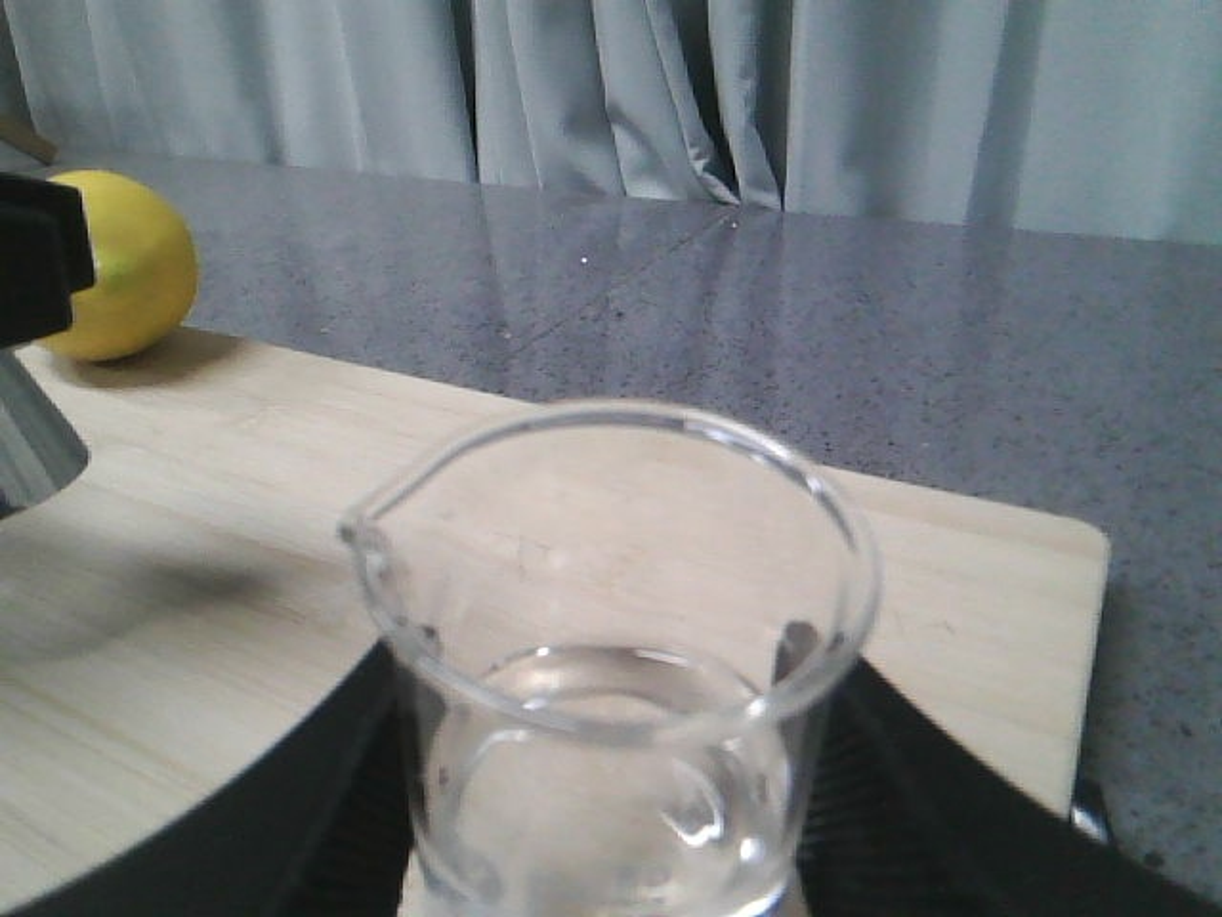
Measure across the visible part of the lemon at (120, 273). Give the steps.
Real span ≈ 6.1 cm
Endpoints: (114, 358), (129, 177)
Span in the image = √((129 − 114)² + (358 − 177)²) = 182 px
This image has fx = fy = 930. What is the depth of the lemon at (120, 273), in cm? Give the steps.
Distance = focal length × real span / span in the image = 930 × 6.1 / 182 = 31.2 cm
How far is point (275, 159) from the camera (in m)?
0.76
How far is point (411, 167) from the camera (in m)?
0.69
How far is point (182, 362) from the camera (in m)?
0.33
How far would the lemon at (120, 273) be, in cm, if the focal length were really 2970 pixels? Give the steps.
Distance = focal length × real span / span in the image = 2970 × 6.1 / 182 = 99.5 cm
